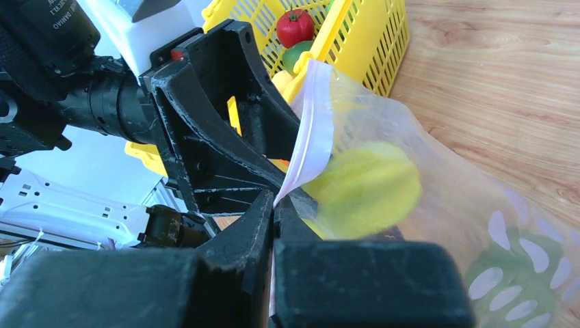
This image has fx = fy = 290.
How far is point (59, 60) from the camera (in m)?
0.169
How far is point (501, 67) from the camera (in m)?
0.430
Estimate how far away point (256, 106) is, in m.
0.212
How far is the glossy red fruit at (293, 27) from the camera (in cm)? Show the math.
True size: about 7.7 cm
Opposite edges: (277, 33), (313, 20)
Apparent size = sqrt((313 - 277)^2 + (33 - 20)^2) = 38 px
Distance = focal length * true size / apparent size = 290 * 7.7 / 38 = 58.8 cm
